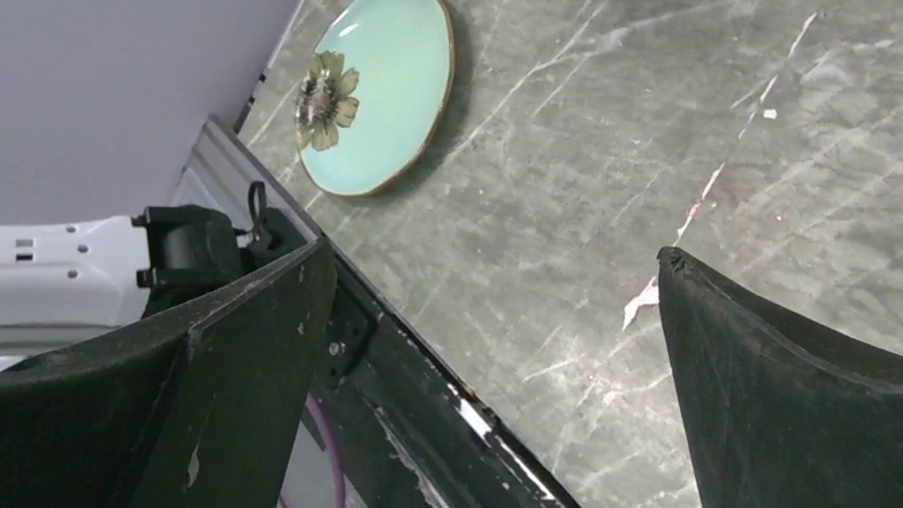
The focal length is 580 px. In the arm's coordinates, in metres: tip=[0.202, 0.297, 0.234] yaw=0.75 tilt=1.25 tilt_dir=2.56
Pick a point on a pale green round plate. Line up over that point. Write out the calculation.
Pale green round plate: pixel (375, 85)
Going straight down, the gripper lands at: (739, 313)
Gap right in the image ≈ -0.293 m
Gap up in the image ≈ 0.215 m
Image right, in the arm's axes = (cos(yaw), sin(yaw)) = (cos(0.75), sin(0.75)) = (0.732, 0.682)
Image up, in the arm's axes = (-sin(yaw), cos(yaw)) = (-0.682, 0.732)
Move = gap right × image right + gap up × image up = -0.293 × (0.732, 0.682) + 0.215 × (-0.682, 0.732) = (-0.361, -0.042) m
New position = tip + move = (0.202, 0.297) + (-0.361, -0.042) = (-0.159, 0.255) m
Distance to move = √((-0.361)² + (-0.042)²) = 0.363 m
Lined up before moving (within 0.02 m)? 0.363 ≥ 0.02, so no
